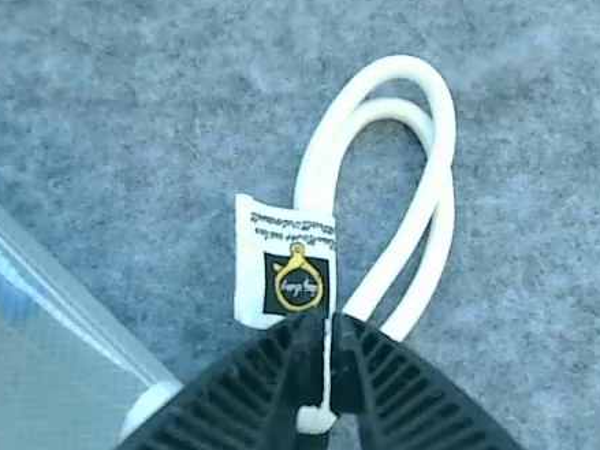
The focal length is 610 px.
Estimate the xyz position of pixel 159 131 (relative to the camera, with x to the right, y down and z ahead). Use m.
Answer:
(-0.037, -0.025, 0.169)

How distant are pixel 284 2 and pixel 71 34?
0.060 meters

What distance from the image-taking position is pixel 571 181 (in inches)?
6.08

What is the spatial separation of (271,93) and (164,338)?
6.9 centimetres

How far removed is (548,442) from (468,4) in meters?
0.118

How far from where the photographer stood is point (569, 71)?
163 mm

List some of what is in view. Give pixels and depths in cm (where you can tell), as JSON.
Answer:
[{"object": "white cord", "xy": [443, 160]}, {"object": "small tag", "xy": [283, 266], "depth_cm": 13.9}]

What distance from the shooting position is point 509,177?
157 millimetres

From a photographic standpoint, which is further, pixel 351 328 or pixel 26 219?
pixel 26 219

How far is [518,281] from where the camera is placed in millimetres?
149

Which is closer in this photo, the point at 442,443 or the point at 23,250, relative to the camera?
the point at 442,443

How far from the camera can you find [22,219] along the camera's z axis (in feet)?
0.545

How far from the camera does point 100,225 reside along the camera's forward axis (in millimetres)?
164

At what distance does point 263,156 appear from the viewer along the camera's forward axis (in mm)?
164

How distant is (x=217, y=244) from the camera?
0.522 feet

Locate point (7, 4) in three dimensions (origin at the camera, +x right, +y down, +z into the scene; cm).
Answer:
(-8.2, -6.2, 18.3)

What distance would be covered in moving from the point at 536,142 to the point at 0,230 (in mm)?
140

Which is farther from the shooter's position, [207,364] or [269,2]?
[269,2]
